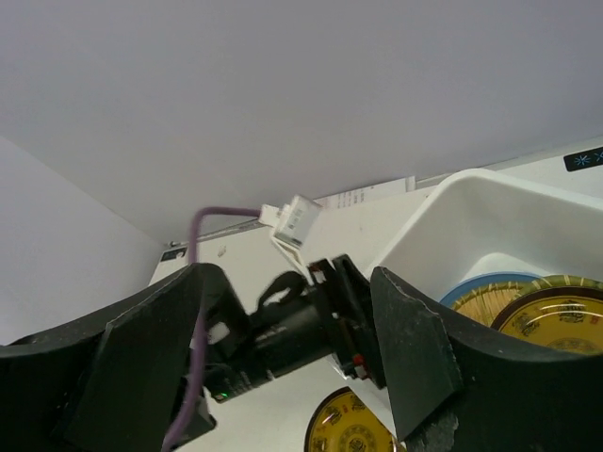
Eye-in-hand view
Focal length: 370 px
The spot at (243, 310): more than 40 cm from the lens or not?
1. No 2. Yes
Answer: 1.
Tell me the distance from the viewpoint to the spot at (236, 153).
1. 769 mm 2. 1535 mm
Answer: 1.
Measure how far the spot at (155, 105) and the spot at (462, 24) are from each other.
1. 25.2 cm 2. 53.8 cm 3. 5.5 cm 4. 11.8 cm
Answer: 2.
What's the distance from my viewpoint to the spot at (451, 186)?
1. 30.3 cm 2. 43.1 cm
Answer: 2.
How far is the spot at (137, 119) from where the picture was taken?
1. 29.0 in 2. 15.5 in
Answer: 1.
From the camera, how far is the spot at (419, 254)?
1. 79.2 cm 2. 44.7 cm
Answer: 2.
